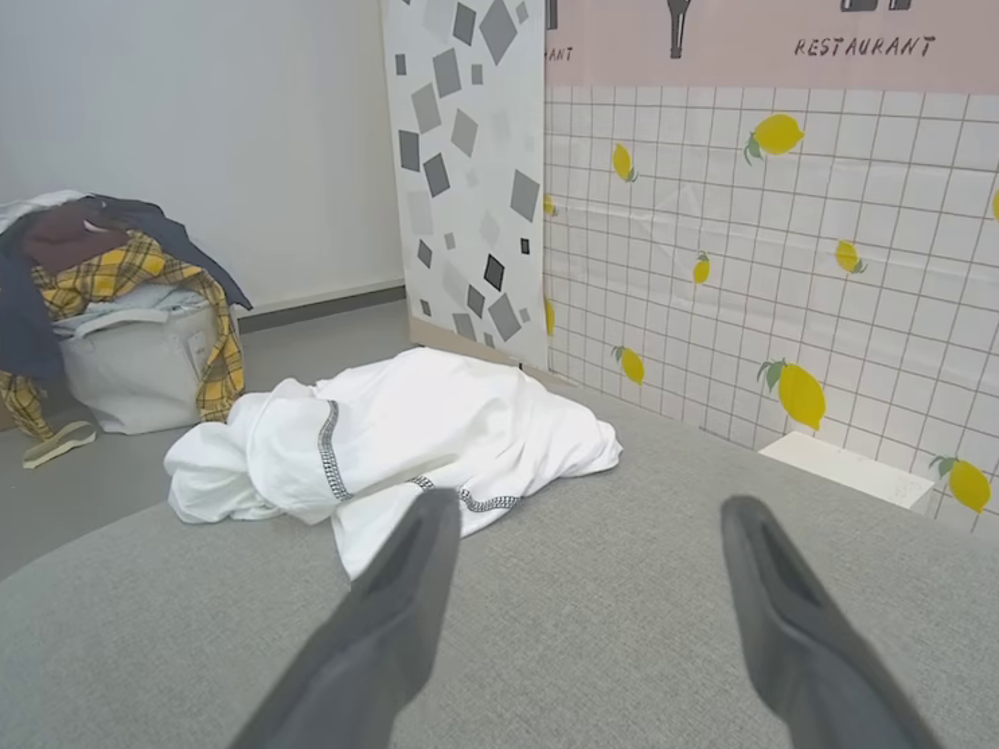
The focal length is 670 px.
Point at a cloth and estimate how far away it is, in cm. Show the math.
Pixel: (432, 420)
Edge pixels: (198, 522), (550, 394)
Size in pixels = √((550 - 198)² + (522 - 394)²) = 375 px
Physical size ≈ 25.3 cm
Distance = focal length · physical size / size in pixels = 670 · 25.3 / 375 = 45.2 cm
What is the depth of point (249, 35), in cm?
162.6
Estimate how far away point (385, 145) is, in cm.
196.5
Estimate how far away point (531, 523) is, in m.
0.418
